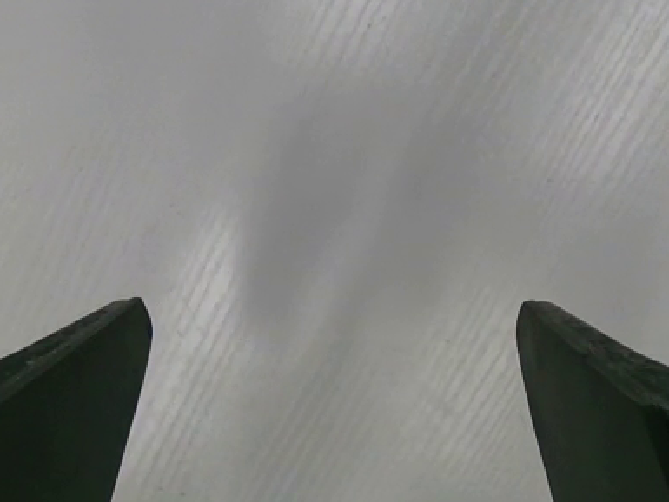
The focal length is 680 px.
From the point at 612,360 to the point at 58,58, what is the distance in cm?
20.9

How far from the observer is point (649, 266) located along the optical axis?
0.791 feet

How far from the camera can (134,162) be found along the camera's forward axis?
0.240 meters

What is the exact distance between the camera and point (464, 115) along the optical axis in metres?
0.236

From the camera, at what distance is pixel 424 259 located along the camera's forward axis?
0.795 feet

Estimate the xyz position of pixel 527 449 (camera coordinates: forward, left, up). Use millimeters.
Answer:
(250, -72, -73)

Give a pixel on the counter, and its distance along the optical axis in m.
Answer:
(353, 21), 0.233 m

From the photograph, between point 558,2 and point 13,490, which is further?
point 558,2

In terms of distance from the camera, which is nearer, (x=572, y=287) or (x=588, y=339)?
(x=588, y=339)

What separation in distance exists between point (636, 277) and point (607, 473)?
16.1cm

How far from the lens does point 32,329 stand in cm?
24.8

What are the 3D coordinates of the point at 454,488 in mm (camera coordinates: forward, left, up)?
(252, -45, -88)

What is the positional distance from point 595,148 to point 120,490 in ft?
0.698

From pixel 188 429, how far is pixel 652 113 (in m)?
0.202

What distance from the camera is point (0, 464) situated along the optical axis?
0.092m

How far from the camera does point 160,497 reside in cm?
25.5

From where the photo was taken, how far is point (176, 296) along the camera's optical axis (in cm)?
24.6

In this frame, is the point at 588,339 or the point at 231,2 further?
the point at 231,2
